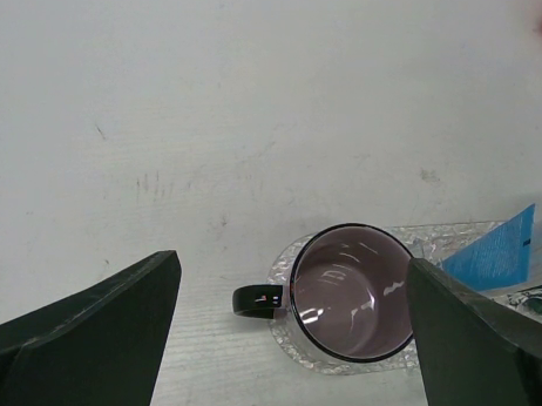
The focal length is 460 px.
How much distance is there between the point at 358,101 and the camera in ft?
1.461

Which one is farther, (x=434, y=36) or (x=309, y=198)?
(x=434, y=36)

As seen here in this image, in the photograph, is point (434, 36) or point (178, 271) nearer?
point (178, 271)

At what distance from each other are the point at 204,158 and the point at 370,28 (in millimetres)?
228

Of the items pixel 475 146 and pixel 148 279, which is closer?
pixel 148 279

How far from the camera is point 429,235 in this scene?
400 millimetres

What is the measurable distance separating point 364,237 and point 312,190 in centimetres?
10.6

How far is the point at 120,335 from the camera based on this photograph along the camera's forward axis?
107mm

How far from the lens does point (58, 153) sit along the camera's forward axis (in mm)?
398

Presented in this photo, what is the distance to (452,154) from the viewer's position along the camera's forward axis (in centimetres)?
43.4

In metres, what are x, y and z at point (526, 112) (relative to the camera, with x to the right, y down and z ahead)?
(0.266, -0.095, 0.461)

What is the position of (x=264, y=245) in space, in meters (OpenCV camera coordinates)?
(-0.005, 0.036, 0.385)

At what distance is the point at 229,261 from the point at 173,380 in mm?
99

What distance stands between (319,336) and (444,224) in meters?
0.154

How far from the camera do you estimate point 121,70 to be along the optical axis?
432 millimetres

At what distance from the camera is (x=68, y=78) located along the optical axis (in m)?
0.425

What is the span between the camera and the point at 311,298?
36.0 cm
